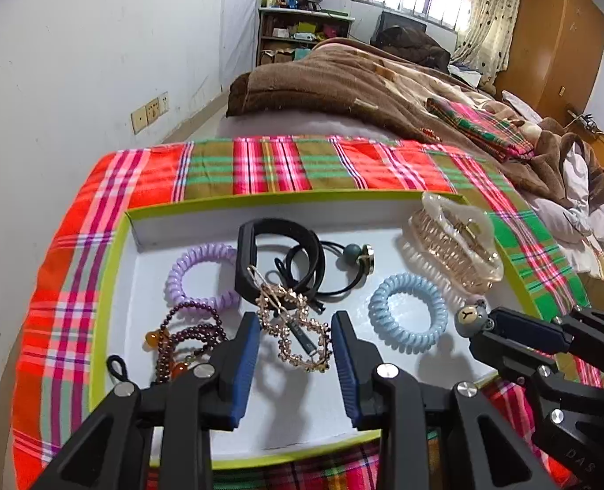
(1) What's the depth of point column 279, row 130 in this frame? No need to be exact. Answer in a sentence.
Solution: The distance between the lens and point column 279, row 130 is 0.38 metres.
(2) What's the depth of point column 165, row 129 in this frame? No need to be exact. Answer in a sentence.
Solution: The distance between the lens and point column 165, row 129 is 1.03 metres.
(3) What's the depth of point column 282, row 181 in this frame? No need to be exact. Answer in a sentence.
Solution: The distance between the lens and point column 282, row 181 is 0.24 metres.
